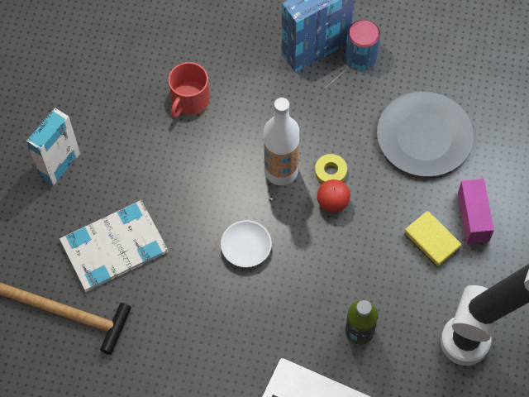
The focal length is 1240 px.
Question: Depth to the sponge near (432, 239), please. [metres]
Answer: 2.70 metres

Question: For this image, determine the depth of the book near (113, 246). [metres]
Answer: 2.71 metres

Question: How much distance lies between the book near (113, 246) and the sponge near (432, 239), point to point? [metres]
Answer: 0.70 metres

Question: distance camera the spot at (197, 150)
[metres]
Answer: 2.82 metres

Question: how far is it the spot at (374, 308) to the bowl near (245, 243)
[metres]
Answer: 0.35 metres

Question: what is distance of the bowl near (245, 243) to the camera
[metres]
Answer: 2.72 metres

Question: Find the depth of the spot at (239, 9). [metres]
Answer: 2.99 metres

